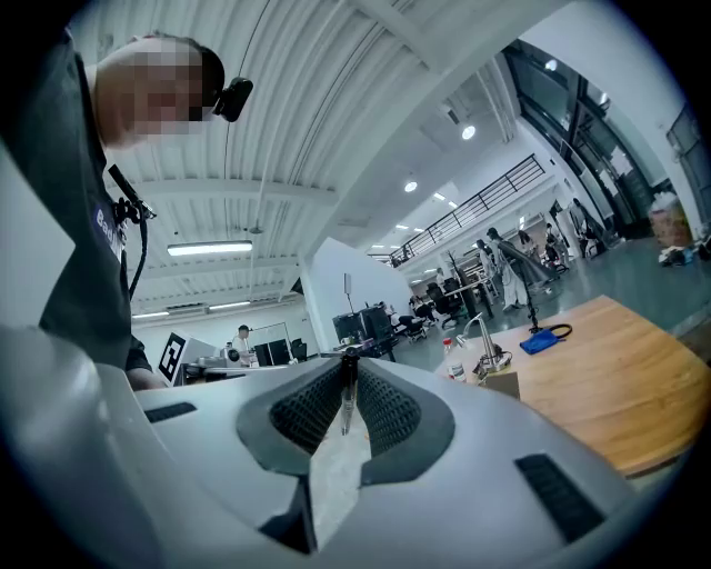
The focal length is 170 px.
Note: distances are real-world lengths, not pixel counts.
how far between point x=488, y=368 and point x=207, y=246
Roughly is fine.
Answer:
About 2.7 meters.
Does the gap between the lens and point x=303, y=267 exceed 7 meters?
Answer:
No.
which is nearer, point x=284, y=266 or point x=410, y=356
Answer:
Point x=410, y=356.
